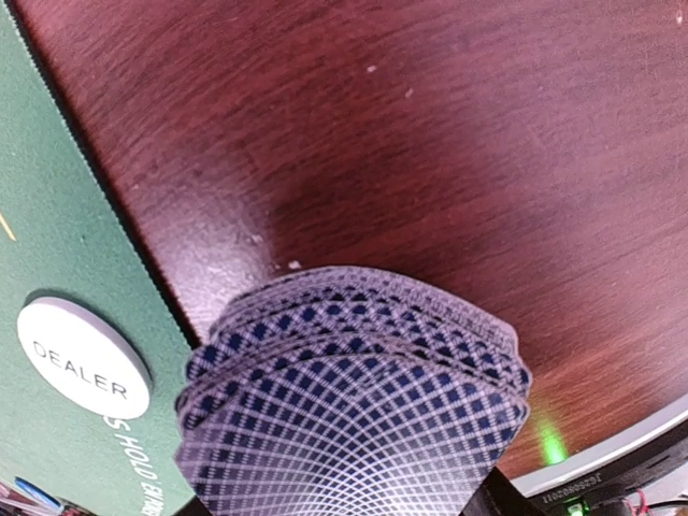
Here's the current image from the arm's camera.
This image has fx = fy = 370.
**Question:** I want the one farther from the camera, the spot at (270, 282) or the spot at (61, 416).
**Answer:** The spot at (61, 416)

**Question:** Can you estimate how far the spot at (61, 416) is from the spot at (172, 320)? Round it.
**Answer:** ~10 cm

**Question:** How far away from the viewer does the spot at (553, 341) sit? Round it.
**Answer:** ~9 cm

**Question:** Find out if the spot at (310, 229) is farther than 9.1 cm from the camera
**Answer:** No

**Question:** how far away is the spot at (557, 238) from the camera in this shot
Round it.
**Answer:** ~7 cm

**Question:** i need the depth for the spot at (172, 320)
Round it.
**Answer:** ~8 cm

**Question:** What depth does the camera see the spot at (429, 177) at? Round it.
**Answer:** ~6 cm

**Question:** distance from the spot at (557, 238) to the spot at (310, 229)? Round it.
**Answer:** ~5 cm

